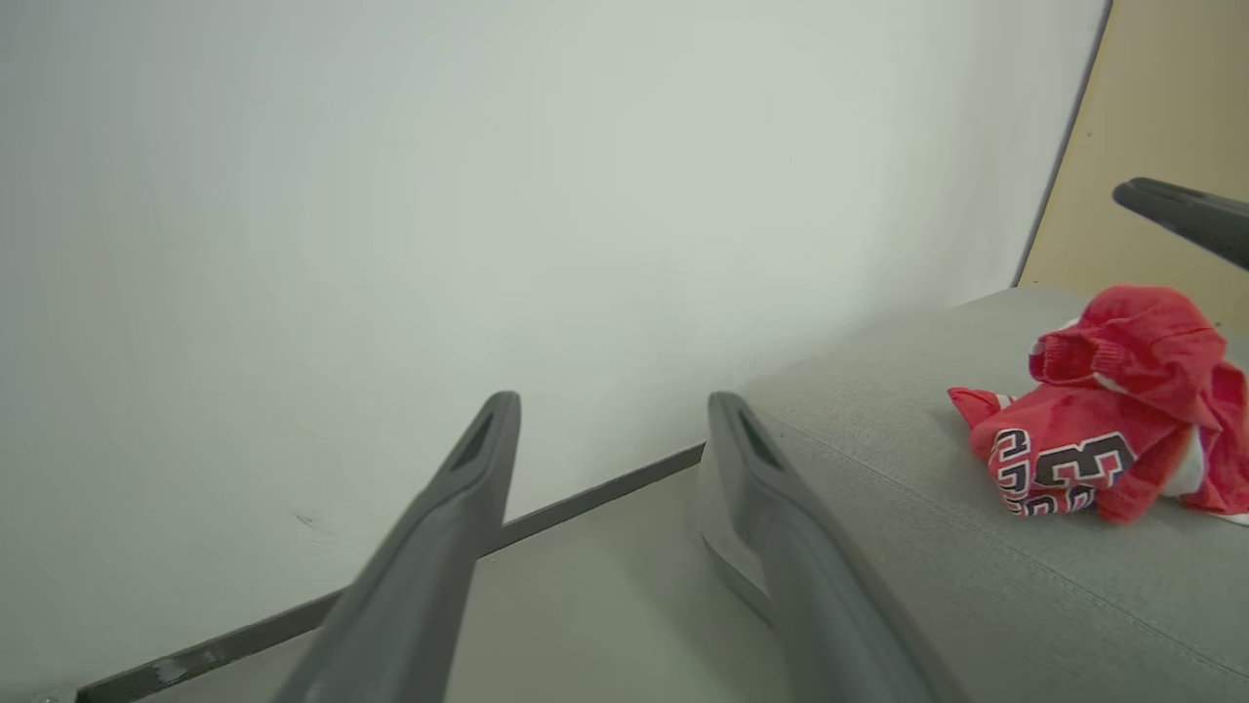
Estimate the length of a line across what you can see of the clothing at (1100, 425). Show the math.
Actual size ≈ 18.8 cm
Endpoints: (1092, 300), (1106, 518)
Apparent size = √((1106 - 1092)² + (518 - 300)²) = 218 px
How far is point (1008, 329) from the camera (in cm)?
78.8
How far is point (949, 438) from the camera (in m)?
0.502
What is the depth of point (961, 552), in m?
0.429
